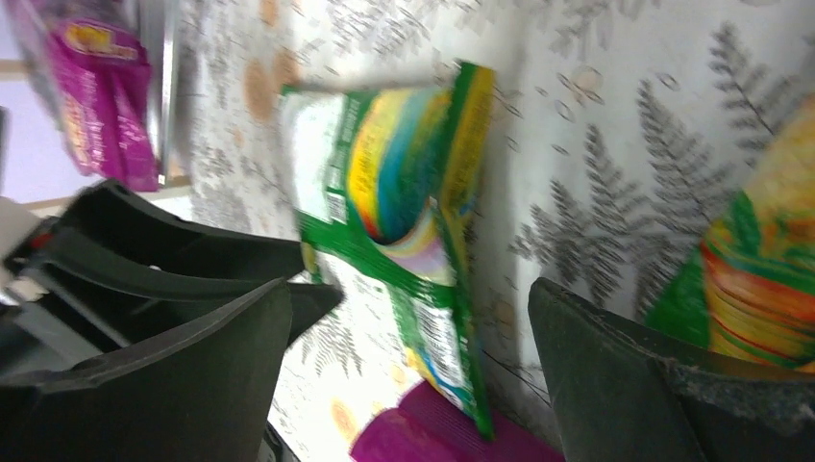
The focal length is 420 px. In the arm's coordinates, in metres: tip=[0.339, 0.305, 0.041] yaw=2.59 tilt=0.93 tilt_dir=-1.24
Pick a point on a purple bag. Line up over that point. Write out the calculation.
Purple bag: pixel (83, 52)
Where the gripper would land: (415, 284)
Offset right in the picture ≈ -0.281 m
Offset up in the picture ≈ 0.095 m
Picture right, in the arm's axes = (cos(yaw), sin(yaw)) = (cos(2.59), sin(2.59)) = (-0.852, 0.524)
Picture up, in the arm's axes = (-sin(yaw), cos(yaw)) = (-0.524, -0.852)
Move = offset right * picture right + offset up * picture up = -0.281 * (-0.852, 0.524) + 0.095 * (-0.524, -0.852) = (0.190, -0.228) m
Target = tip + move = (0.339, 0.305) + (0.190, -0.228) = (0.529, 0.077) m
Distance to move = sqrt(0.190^2 + (-0.228)^2) = 0.297 m
Lined up before the move (within 0.02 m)? 0.297 >= 0.02, so no
